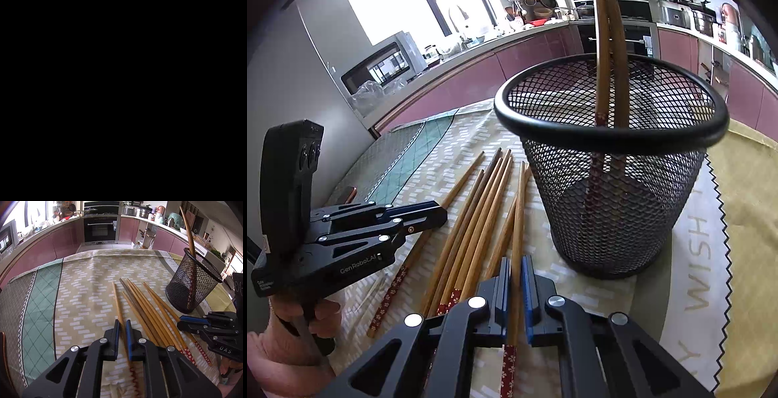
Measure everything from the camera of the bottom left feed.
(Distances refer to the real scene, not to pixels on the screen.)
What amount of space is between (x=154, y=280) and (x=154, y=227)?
146.7 centimetres

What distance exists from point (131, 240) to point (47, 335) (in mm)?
2494

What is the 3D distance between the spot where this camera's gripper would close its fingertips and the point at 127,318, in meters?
0.011

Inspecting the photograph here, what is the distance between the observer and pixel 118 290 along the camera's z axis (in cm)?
16.7

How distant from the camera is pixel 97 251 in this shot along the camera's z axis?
22.0cm

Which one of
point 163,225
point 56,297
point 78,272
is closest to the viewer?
point 56,297

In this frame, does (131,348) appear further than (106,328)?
No

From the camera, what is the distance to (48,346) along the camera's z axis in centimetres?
9.1

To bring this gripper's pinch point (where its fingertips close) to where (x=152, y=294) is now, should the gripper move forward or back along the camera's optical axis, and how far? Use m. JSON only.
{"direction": "forward", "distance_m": 0.039}

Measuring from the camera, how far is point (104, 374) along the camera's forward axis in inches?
3.34

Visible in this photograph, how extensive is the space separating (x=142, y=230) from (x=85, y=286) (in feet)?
6.279

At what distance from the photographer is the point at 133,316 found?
140 mm

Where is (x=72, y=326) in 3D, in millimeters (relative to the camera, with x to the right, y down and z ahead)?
(-72, 39, 118)

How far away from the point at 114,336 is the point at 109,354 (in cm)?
2.1

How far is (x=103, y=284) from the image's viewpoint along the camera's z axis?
6.75 inches

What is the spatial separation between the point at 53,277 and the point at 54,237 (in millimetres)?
926

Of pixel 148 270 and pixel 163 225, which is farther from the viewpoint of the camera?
pixel 163 225

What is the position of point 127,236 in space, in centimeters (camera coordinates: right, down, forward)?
(14.2, -157.8, 194.2)

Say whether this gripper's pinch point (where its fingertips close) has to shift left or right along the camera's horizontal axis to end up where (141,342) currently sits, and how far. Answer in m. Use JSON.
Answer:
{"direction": "right", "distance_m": 0.018}

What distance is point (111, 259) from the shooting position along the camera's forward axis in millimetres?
216

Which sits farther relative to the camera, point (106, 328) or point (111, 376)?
point (106, 328)

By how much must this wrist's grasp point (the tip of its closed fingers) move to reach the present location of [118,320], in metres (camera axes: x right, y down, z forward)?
(-0.005, -0.004, 0.003)

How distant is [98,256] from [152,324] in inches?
7.62

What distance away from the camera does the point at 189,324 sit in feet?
0.365

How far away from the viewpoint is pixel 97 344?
7.4 centimetres

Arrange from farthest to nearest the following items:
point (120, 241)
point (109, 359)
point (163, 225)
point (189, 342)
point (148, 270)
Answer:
point (120, 241) → point (163, 225) → point (148, 270) → point (189, 342) → point (109, 359)

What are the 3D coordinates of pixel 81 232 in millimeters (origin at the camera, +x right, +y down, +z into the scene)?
(-931, -1535, 1576)
